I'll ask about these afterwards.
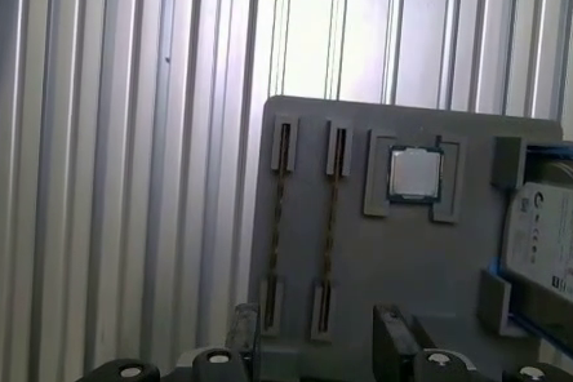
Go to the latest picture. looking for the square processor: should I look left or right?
right

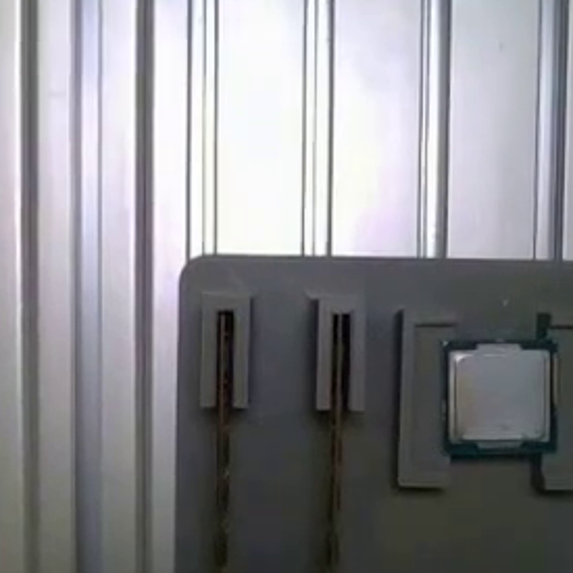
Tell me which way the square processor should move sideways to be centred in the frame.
left

